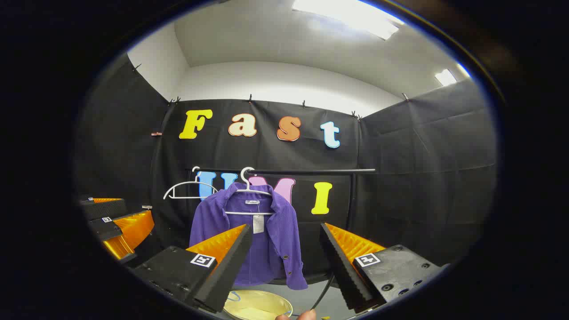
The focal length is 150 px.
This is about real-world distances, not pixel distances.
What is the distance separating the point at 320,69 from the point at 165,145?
2769 millimetres

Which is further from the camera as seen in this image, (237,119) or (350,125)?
(350,125)

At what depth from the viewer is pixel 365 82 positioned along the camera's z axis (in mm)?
2214

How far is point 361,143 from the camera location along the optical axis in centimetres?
136.2

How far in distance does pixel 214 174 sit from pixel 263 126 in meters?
0.59

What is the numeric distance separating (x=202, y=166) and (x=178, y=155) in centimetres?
25.7

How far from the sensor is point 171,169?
0.87 m

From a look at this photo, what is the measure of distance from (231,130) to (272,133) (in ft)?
1.11

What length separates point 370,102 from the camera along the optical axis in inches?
78.42

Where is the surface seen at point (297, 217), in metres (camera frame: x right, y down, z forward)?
(0.086, 0.456, 1.001)

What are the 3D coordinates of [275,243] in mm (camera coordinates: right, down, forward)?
(-41, 355, 478)

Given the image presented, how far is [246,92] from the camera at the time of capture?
1.72 metres

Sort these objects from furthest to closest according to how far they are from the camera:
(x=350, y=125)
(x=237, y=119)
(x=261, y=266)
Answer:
(x=350, y=125)
(x=237, y=119)
(x=261, y=266)

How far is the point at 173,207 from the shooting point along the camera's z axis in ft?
2.75

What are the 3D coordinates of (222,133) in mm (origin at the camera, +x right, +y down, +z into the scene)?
(-510, -278, 1035)

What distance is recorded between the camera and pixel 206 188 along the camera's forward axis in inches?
36.11

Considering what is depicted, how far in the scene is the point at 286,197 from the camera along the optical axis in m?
1.01

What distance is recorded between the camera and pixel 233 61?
175.3 cm

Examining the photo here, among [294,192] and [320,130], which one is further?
[320,130]

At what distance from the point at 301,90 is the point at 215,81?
1337 mm

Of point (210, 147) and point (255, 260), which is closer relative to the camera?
point (255, 260)

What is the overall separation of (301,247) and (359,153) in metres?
1.16

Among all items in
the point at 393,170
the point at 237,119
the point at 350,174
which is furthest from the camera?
the point at 237,119
